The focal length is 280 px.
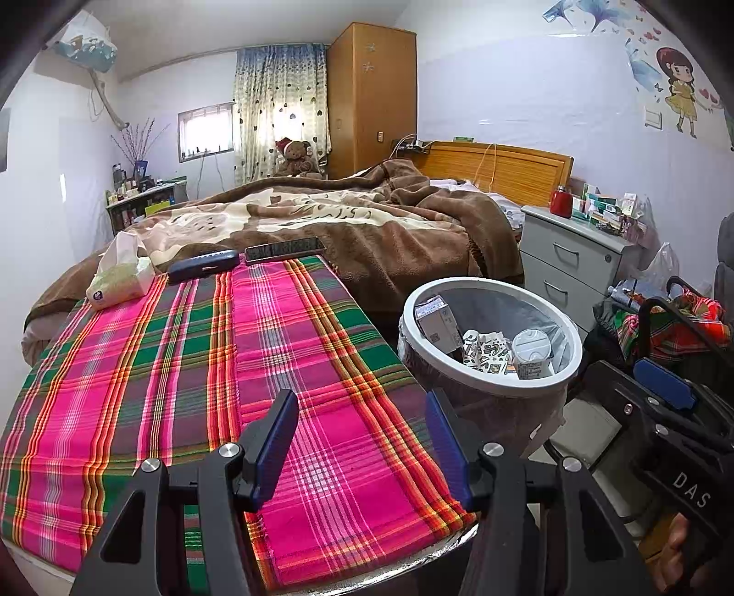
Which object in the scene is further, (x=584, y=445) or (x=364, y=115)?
(x=364, y=115)

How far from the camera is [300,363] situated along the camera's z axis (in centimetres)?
27.1

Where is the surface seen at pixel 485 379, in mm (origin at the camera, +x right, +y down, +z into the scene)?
(110, 52, 236)

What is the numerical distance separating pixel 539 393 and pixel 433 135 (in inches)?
84.02

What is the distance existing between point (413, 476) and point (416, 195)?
3.819ft

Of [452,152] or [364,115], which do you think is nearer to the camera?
[452,152]

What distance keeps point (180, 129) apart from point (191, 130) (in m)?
0.119

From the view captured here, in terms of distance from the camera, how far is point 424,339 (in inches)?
11.33

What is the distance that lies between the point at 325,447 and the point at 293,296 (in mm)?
242

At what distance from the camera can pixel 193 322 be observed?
0.330 m

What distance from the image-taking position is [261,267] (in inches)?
18.33

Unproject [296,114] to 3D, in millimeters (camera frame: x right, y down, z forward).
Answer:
(-649, -1979, 2113)

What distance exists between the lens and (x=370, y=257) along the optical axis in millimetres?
753

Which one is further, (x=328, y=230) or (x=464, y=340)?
(x=328, y=230)

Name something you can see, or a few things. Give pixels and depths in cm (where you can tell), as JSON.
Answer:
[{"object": "brown blanket", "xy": [367, 215], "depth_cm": 87.7}, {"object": "tissue pack", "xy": [119, 279]}, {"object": "phone", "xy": [285, 250], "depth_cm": 51.9}, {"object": "dark glasses case", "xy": [204, 266]}, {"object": "white-rimmed trash bin", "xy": [569, 366], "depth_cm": 24.2}]

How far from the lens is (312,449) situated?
0.621 ft

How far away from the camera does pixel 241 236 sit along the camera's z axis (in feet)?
2.225

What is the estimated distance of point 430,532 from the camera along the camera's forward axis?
0.133 metres
